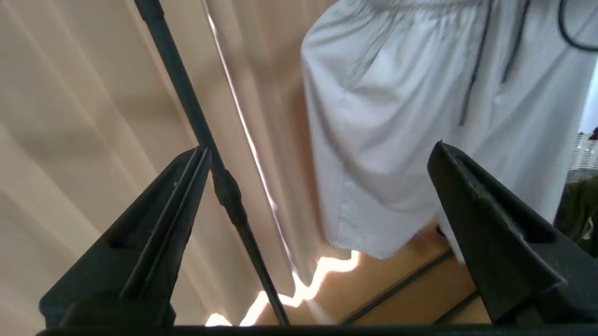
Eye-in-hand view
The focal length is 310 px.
**Question:** the depth at the surface at 283,232?
**Answer:** approx. 0.798 m

**Question:** How far from the surface at 107,109 is the surface at 204,94?
**Answer:** approx. 0.152 m

**Question:** i need the depth for the surface at 230,57
**Answer:** approx. 0.505 m

**Question:** Distance between the surface at 77,16 and the surface at 283,232 please
**Answer:** approx. 0.604 m

**Question:** Say whether the surface at 50,246 sits closer to the lens than the surface at 107,109 does. True or false?
**Answer:** false

**Question:** Which has the larger distance to the camera, the surface at 204,94 or the surface at 77,16?
**Answer:** the surface at 204,94

